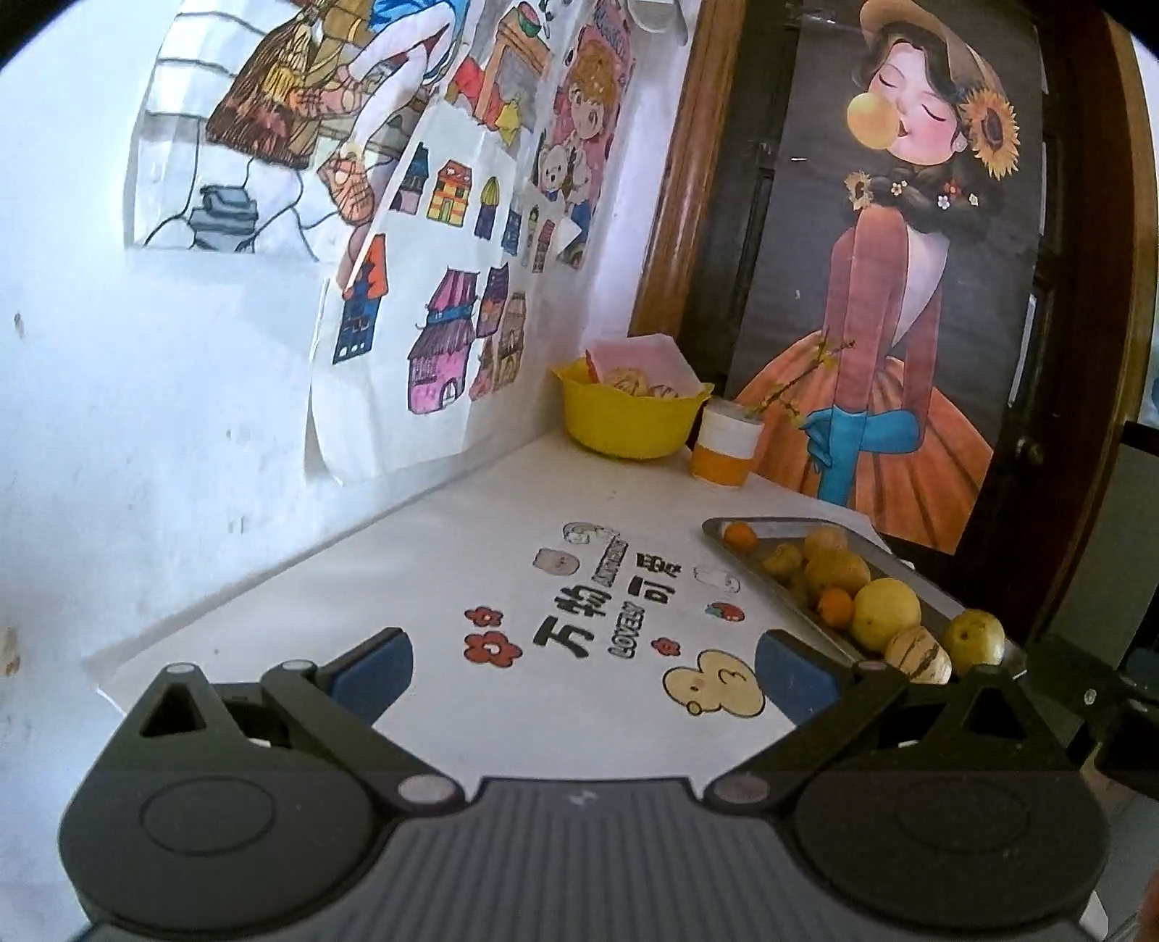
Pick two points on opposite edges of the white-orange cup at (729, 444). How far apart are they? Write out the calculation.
Actual size ≈ 7.8 cm
Edge pixels: (697, 436), (755, 451)
Size in the image = √((755 − 697)² + (451 − 436)²) = 60 px
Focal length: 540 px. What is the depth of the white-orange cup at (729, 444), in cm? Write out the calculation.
Depth = focal length × actual size ÷ size in the image = 540 × 7.8 ÷ 60 = 70.2 cm
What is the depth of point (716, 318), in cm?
96.3
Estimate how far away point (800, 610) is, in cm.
36.8
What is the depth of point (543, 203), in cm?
48.8
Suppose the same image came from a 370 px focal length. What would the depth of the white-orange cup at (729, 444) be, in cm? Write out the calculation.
Depth = focal length × actual size ÷ size in the image = 370 × 7.8 ÷ 60 = 48.1 cm
